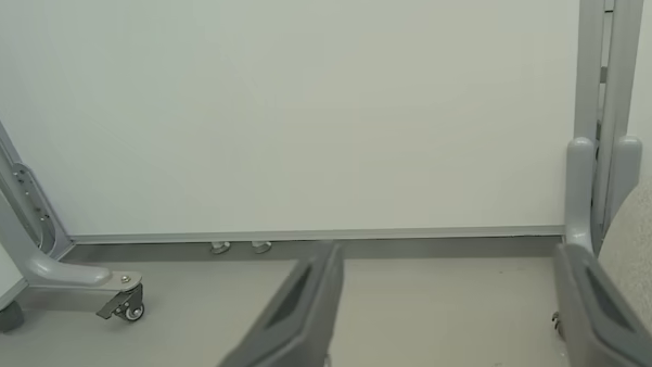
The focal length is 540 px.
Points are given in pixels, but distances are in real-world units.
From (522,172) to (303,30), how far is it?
0.389 meters

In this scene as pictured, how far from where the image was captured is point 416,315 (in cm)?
82.9

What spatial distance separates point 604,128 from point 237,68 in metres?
0.556

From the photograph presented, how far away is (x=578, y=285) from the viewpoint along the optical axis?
0.087 meters

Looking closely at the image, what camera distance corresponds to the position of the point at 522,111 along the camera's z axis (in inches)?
29.62

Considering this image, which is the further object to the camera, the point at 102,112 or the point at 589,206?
the point at 102,112

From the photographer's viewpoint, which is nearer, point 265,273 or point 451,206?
point 451,206

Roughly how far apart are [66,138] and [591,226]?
89.3 centimetres

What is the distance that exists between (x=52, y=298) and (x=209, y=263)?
10.79 inches

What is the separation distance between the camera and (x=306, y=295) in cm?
9.5

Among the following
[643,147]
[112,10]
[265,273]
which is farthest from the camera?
[265,273]

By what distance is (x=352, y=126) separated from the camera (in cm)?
84.2

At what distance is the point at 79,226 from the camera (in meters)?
1.103

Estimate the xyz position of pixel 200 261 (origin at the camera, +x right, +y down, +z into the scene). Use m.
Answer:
(-0.241, 0.154, 1.101)

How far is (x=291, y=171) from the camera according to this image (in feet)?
2.997

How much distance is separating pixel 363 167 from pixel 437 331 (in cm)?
28.5

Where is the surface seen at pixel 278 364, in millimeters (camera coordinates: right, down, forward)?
(-7, 27, 82)

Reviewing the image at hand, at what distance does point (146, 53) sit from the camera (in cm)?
87.5

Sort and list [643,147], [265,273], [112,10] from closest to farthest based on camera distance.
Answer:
[643,147]
[112,10]
[265,273]

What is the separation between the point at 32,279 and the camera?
3.268 ft

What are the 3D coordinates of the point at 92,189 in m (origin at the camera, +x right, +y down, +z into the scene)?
(-0.412, 0.013, 1.047)

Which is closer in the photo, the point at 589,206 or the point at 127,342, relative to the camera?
the point at 589,206

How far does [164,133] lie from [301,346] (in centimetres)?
90.0
